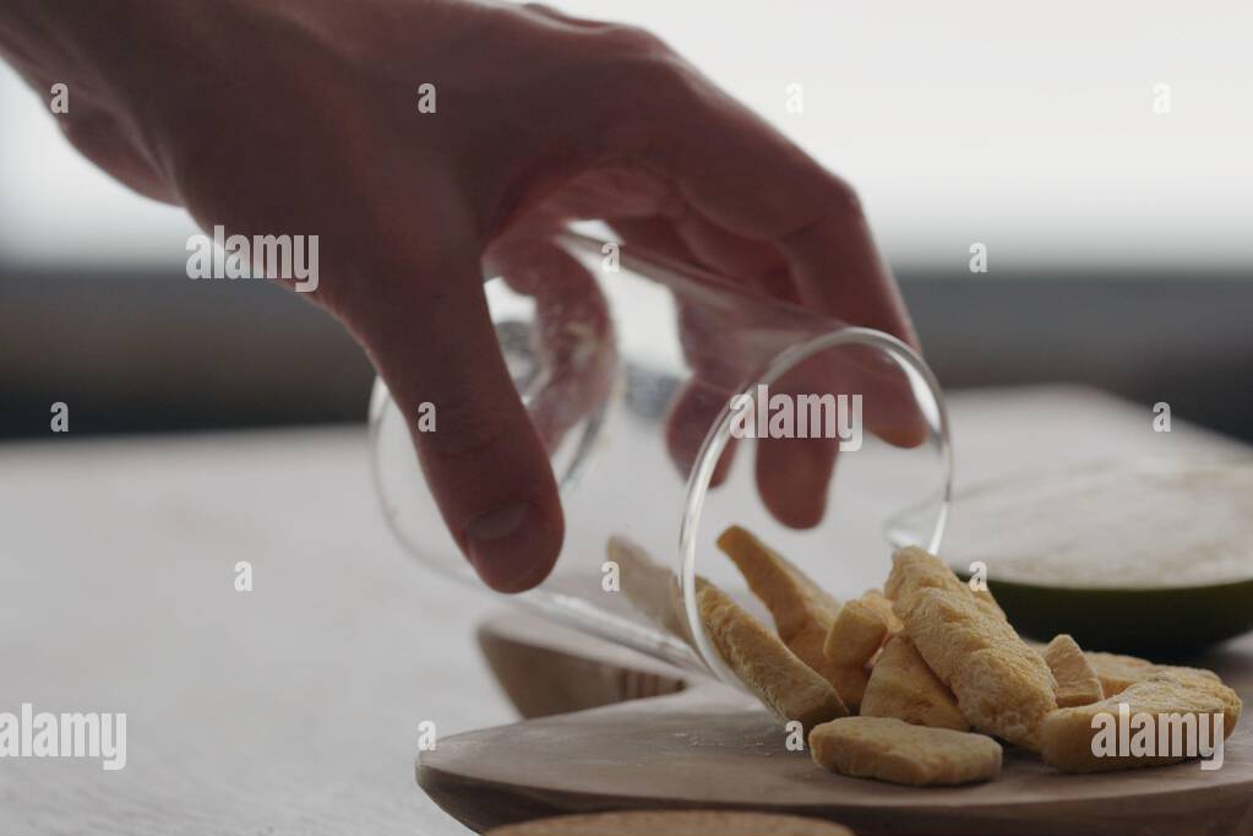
What would a ruler say the dried mango slice located at (1139, 700) is, lengthwise?
Answer:
4 cm.
depth from camera for the halved green mango
Answer:
62 cm.
What depth would a depth sensor at the camera report for the dried mango slice located at (1139, 700)?
Answer:
51 cm.
